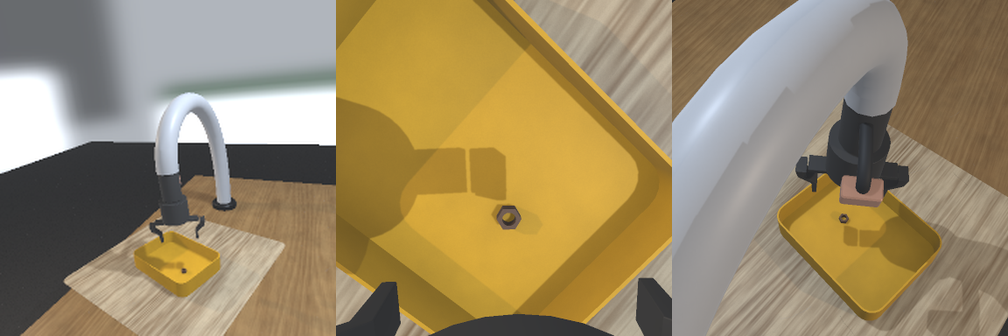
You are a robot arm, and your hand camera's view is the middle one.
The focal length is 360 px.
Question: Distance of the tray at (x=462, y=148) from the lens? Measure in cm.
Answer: 21.1 cm

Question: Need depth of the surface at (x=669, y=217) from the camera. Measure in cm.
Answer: 20.1 cm

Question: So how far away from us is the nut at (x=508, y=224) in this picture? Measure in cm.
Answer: 21.8 cm

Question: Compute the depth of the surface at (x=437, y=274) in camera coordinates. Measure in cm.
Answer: 22.8 cm

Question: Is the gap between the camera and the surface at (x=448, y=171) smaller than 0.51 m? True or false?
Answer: true

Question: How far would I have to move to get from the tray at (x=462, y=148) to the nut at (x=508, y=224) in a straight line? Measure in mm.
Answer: 54 mm

